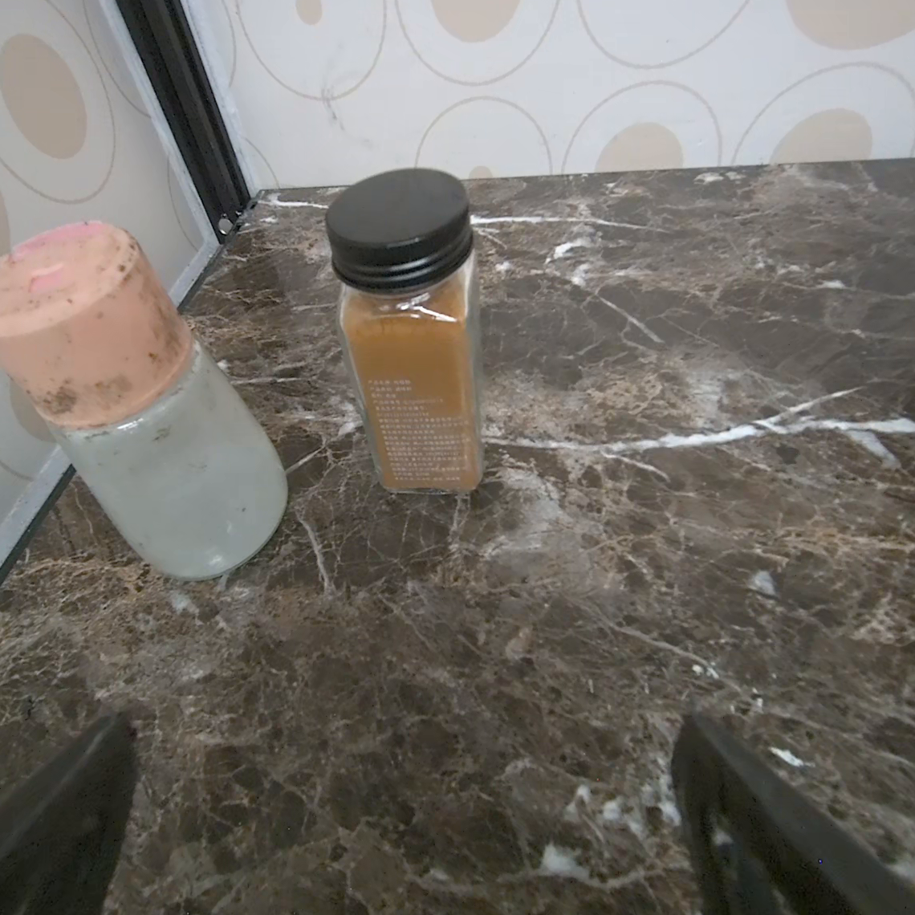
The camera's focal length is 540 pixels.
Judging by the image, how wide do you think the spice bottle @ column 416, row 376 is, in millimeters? 41 millimeters
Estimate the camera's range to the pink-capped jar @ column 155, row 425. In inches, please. 6.4 inches
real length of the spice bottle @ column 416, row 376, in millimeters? 107 millimeters
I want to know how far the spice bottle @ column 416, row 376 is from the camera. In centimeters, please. 17.1 centimeters
